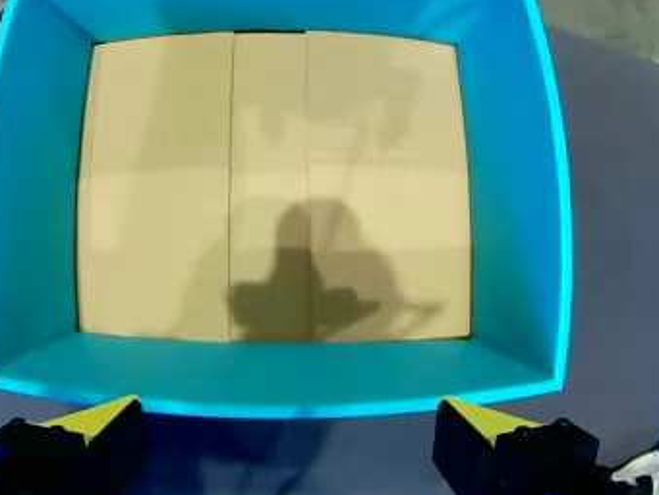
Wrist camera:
[request] Checking: how far is the spot at (522, 89) from my camera right now? (in m) Just the number.
[reply] 0.248
[request] I need the actual distance from the spot at (122, 389) to the spot at (625, 82), not the on-screen one. (in m) Just the number.
[reply] 0.599
[request] From the spot at (267, 113), how far is the spot at (373, 47)? (in m) Just the number.
[reply] 0.118
[request] Who is nearer to the camera, the spot at (625, 82) or the spot at (53, 323)?
[reply] spot at (53, 323)
